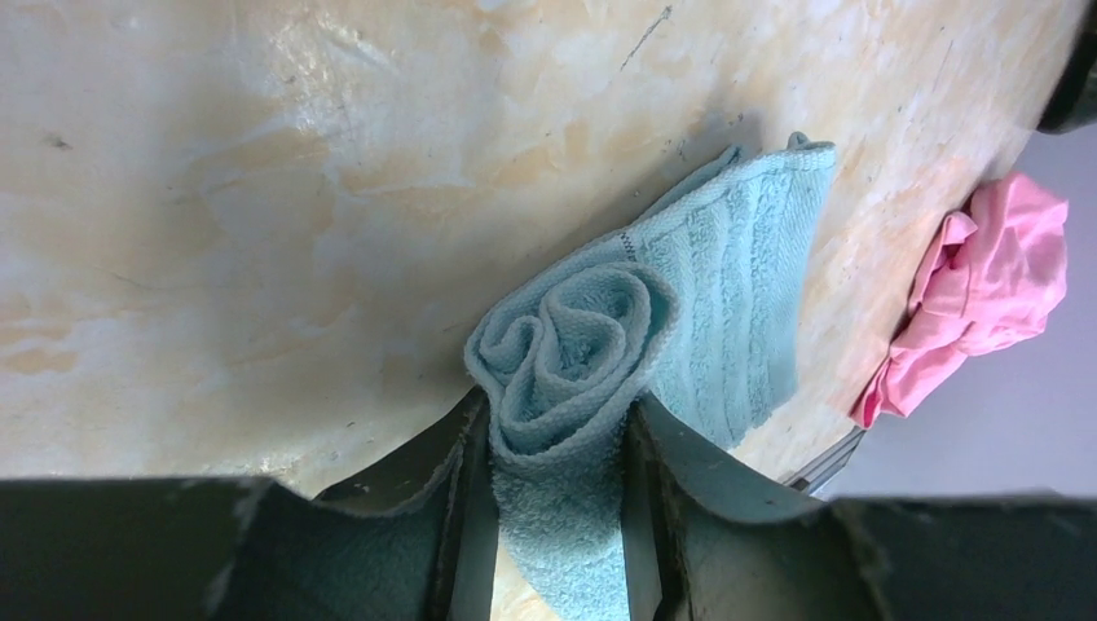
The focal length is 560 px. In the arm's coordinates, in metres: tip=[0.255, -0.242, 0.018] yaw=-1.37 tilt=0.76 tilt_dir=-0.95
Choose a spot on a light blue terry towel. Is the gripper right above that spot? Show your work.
Light blue terry towel: pixel (660, 313)
Where the gripper would land: (527, 359)
Offset right in the image: about 0.019 m
Offset up in the image: about 0.023 m
Image right, in the arm's axes = (cos(yaw), sin(yaw)) = (cos(-1.37), sin(-1.37)) = (0.199, -0.980)
Image up, in the arm's axes = (-sin(yaw), cos(yaw)) = (0.980, 0.199)
Move = offset right * image right + offset up * image up = 0.019 * (0.199, -0.980) + 0.023 * (0.980, 0.199) = (0.026, -0.014) m
Goal = tip + move = (0.255, -0.242) + (0.026, -0.014) = (0.281, -0.256) m
Distance to move = sqrt(0.026^2 + (-0.014)^2) = 0.030 m
Lined up (within 0.02 m)? 0.030 >= 0.02, so no
